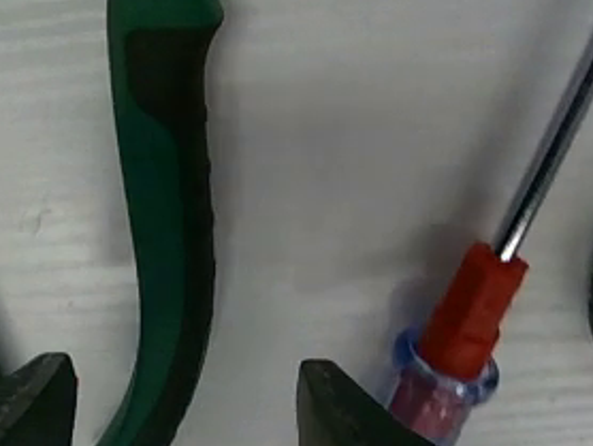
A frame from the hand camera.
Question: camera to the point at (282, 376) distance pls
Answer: 17.2 cm

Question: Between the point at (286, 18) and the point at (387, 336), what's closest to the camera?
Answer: the point at (286, 18)

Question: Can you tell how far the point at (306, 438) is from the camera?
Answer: 13.1 cm

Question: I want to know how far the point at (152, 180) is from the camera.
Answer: 13.4 cm

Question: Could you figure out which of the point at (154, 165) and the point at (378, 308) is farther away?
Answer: the point at (378, 308)

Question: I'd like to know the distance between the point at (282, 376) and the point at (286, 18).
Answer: 7.3 cm

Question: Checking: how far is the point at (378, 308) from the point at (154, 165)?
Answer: 5.5 cm

